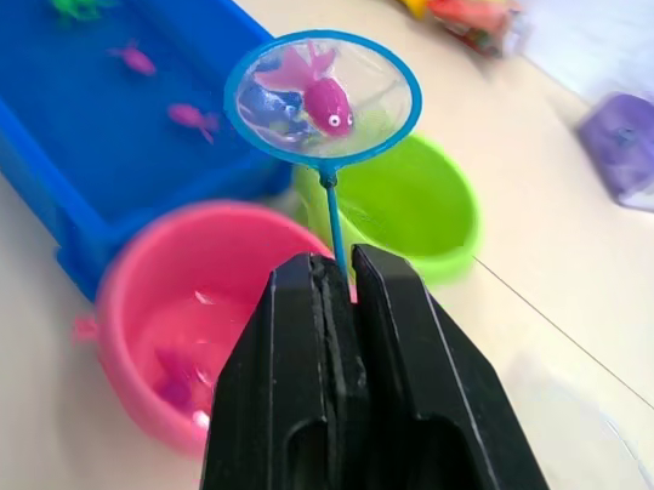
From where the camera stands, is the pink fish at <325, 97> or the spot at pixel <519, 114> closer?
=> pink fish at <325, 97>
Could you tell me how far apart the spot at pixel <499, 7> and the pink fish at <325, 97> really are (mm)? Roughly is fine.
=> 533
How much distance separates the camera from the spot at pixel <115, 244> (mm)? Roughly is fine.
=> 216
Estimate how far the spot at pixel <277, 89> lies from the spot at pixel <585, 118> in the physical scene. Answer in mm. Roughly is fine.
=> 557
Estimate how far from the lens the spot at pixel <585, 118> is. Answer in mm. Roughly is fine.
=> 608
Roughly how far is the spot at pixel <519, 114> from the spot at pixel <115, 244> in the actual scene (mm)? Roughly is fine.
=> 511
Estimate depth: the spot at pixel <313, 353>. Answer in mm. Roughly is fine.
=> 63
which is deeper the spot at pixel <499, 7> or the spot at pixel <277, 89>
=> spot at pixel <499, 7>
